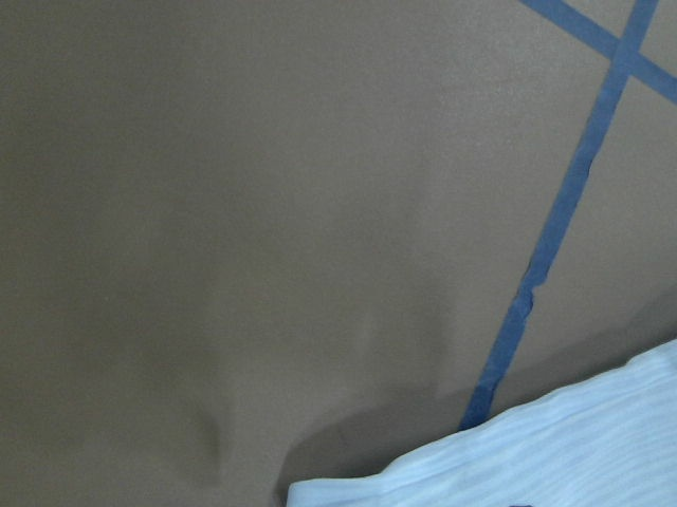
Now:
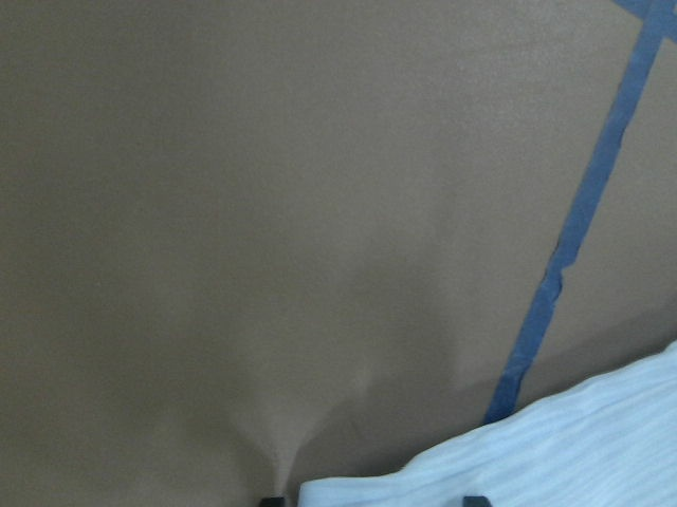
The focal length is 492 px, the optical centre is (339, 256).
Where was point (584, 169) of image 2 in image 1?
[554, 196]
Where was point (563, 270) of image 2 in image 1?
[534, 289]
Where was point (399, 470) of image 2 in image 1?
[380, 472]
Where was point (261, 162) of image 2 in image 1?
[257, 187]
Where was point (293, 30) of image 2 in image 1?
[288, 66]
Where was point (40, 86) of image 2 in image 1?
[54, 115]
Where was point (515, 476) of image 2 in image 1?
[487, 479]
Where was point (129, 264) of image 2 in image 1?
[133, 280]
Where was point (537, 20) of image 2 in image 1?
[513, 59]
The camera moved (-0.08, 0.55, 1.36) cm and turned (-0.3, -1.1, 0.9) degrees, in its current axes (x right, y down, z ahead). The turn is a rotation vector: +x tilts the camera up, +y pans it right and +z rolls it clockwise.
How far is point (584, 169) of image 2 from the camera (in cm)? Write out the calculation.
Match in image 1: (554, 196)
Lens distortion: small
With the camera's turn undone = (554, 196) rotated by (0.3, 1.1, -0.9) degrees = (564, 189)
Parallax in x = 564 − 584 = -20 px
Pixels from centre = 564 − 339 = 225 px
Depth = (focal length × move right − pixels from centre × move ahead) ÷ parallax = (492 × (-0.08) − 225 × 1.36) ÷ (-20) = (-39.36 − 306) ÷ (-20) = -345.36 ÷ (-20) = 17.3 cm
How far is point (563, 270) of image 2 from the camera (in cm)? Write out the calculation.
Match in image 1: (534, 289)
Lens distortion: small
With the camera's turn undone = (534, 289) rotated by (0.3, 1.1, -0.9) degrees = (545, 283)
Parallax in x = 545 − 563 = -18 px
Pixels from centre = 545 − 339 = 206 px
Depth = (focal length × move right − pixels from centre × move ahead) ÷ parallax = (492 × (-0.08) − 206 × 1.36) ÷ (-18) = (-39.36 − 280.16) ÷ (-18) = -319.52 ÷ (-18) = 17.8 cm
